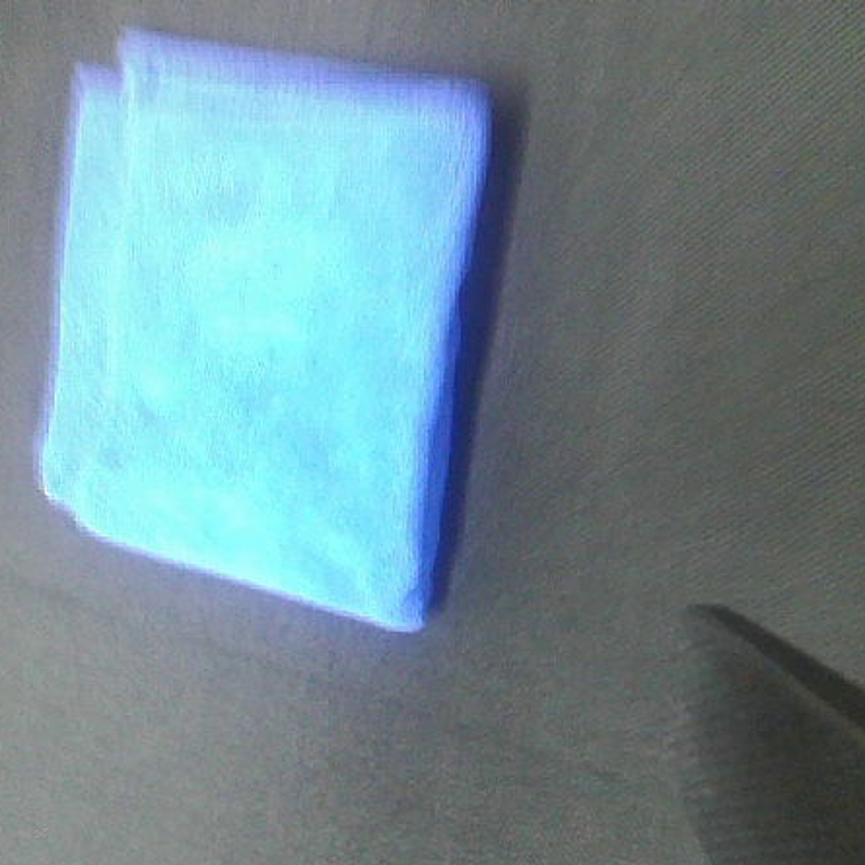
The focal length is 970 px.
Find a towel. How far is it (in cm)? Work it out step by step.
Pixel: (269, 208)
Endpoints: (222, 574), (287, 57)
Span in the image = sqrt((287 - 222)^2 + (574 - 57)^2) = 521 px
Real span: about 17.9 cm
Depth = focal length * real span / span in the image = 970 * 17.9 / 521 = 33.3 cm
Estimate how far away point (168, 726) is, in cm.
37.2
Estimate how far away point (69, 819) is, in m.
0.40
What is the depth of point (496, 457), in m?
0.31
